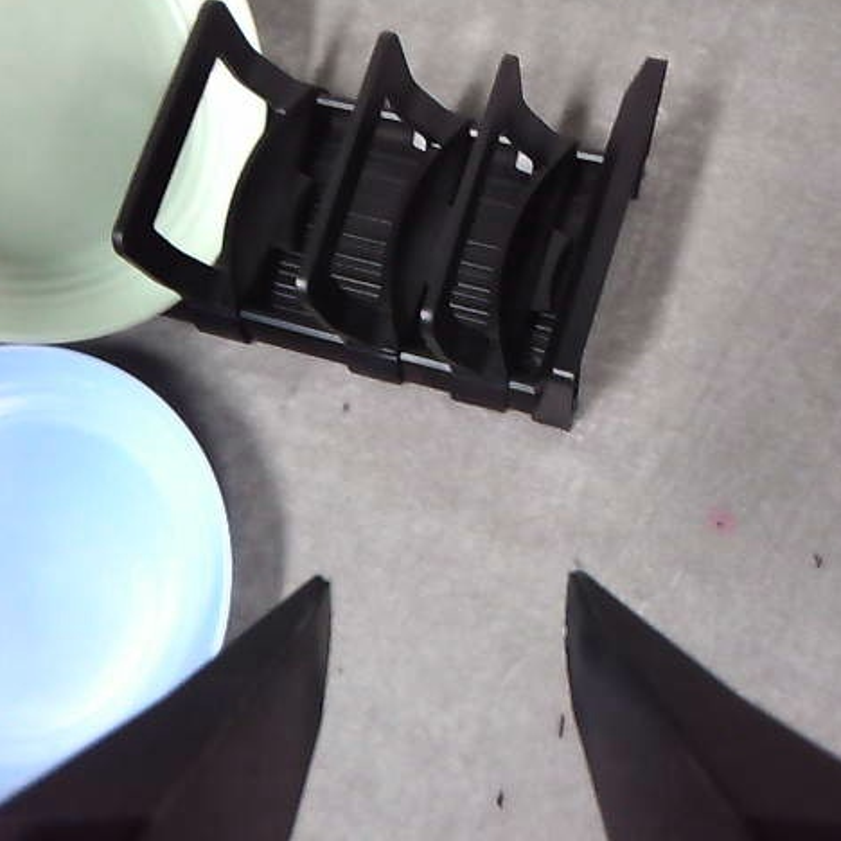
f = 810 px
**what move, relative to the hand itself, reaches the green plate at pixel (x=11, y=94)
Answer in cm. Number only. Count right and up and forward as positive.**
-17.0, +7.1, +23.9

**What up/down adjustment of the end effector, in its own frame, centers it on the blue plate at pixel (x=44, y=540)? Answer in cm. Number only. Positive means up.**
-10.3

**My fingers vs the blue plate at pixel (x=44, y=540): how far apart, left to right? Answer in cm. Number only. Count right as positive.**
-16.8

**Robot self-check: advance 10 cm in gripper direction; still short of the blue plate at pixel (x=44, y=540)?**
yes

